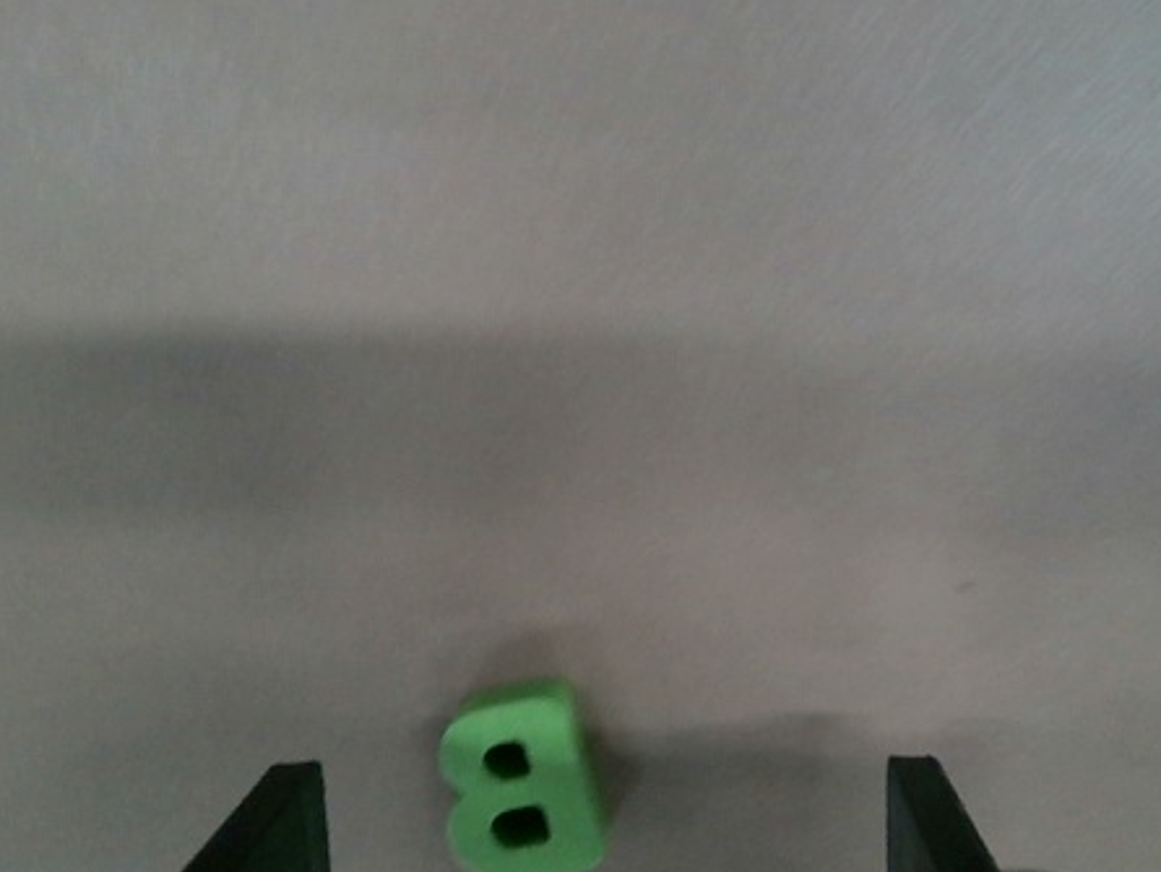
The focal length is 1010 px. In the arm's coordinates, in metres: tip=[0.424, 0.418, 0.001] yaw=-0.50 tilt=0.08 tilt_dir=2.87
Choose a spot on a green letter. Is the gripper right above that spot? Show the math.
Green letter: pixel (524, 826)
Spot straight below the gripper: (606, 781)
Offset right in the picture ≈ -0.014 m
Offset up in the picture ≈ -0.009 m
Picture right, in the arm's axes = (cos(yaw), sin(yaw)) = (cos(-0.50), sin(-0.50)) = (0.878, -0.479)
Picture up, in the arm's axes = (-sin(yaw), cos(yaw)) = (0.479, 0.878)
Move = offset right · picture right + offset up · picture up = -0.014 · (0.878, -0.479) + (-0.009) · (0.479, 0.878) = (-0.017, -0.001) m
Target = tip + move = (0.424, 0.418) + (-0.017, -0.001) = (0.407, 0.417) m
Distance to move = √((-0.017)² + (-0.001)²) = 0.017 m
Lined up (within 0.02 m)? 0.017 < 0.02, so yes
